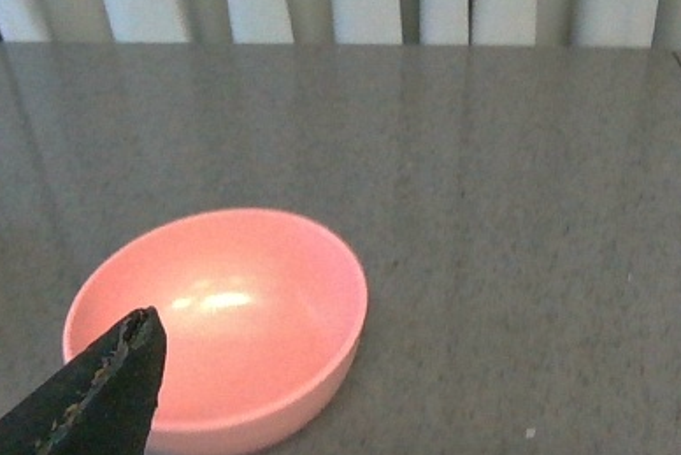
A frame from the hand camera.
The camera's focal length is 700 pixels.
Is the bowl located at (248,317) left or right of the robot hand? Answer in a sentence.

Relative to my fingers, the bowl located at (248,317) is on my left.

By how much should the gripper move forward to bring its tips level with the bowl located at (248,317) (metres)? Answer in a sentence.

The fingertips would draw level with the bowl located at (248,317) after a forward move of 0.206 m.

